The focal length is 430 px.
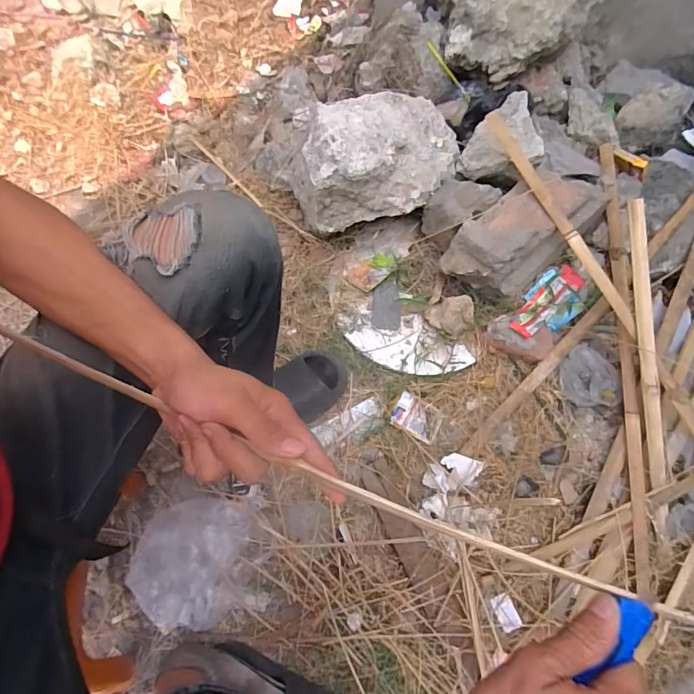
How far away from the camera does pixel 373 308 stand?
2.951 feet

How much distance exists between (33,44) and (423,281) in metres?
1.161

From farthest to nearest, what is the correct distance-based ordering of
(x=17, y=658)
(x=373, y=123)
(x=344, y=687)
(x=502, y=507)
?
(x=373, y=123), (x=502, y=507), (x=344, y=687), (x=17, y=658)

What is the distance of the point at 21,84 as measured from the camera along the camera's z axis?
42.03 inches

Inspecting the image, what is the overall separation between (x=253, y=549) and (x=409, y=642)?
28.5cm

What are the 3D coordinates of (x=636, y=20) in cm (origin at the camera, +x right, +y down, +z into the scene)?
(72.4, -81.6, 105.3)

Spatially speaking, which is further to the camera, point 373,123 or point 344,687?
point 373,123

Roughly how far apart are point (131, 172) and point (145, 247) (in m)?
0.734

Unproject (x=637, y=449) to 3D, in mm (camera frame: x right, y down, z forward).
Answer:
(511, 179, 724)

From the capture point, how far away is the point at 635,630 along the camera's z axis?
0.800 ft

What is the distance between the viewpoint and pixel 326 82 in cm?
110.3

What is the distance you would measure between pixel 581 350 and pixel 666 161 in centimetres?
53.5

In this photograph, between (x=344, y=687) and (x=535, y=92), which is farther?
(x=535, y=92)

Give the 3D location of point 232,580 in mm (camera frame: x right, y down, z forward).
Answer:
(-186, 385, 708)

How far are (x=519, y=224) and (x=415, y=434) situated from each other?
44.2 centimetres

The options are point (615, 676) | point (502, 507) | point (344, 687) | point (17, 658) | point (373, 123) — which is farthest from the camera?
point (373, 123)

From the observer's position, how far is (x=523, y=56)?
36.83 inches

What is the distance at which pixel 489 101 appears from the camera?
3.111 ft

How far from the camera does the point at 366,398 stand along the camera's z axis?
2.767ft

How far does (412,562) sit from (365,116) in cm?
81.2

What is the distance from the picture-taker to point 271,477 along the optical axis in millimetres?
767

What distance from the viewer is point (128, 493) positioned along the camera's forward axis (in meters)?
0.774

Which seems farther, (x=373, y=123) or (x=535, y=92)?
(x=535, y=92)
